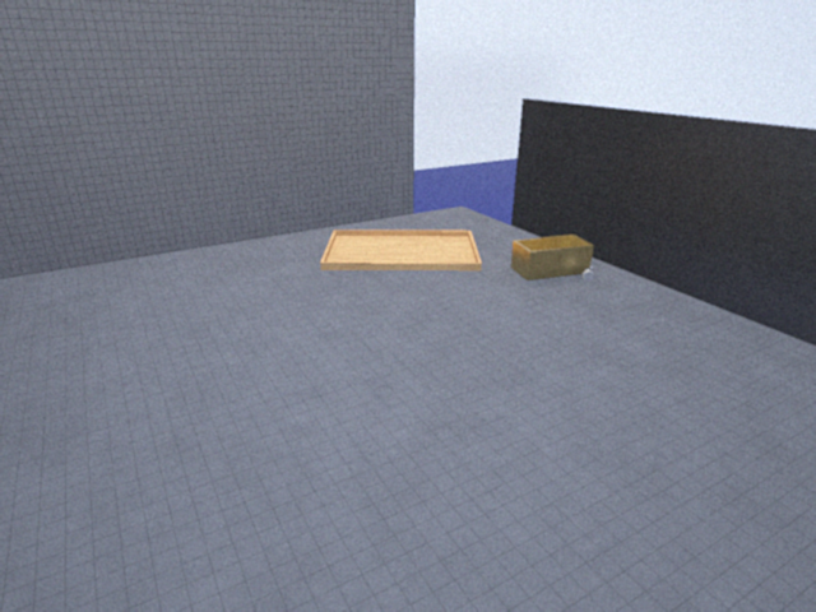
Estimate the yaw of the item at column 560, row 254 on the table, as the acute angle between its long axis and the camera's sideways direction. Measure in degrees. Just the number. 16
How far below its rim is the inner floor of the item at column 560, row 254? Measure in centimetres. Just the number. 5.1
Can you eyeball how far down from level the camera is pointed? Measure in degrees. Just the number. 26
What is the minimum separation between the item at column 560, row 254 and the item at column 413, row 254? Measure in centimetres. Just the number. 5.9
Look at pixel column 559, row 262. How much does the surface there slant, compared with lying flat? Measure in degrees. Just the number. 90
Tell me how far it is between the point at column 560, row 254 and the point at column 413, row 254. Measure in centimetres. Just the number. 29.2
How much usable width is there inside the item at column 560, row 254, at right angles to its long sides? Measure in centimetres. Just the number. 5.7
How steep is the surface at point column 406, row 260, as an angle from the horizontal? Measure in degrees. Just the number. 5
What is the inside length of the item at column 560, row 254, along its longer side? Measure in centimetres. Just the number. 12.0
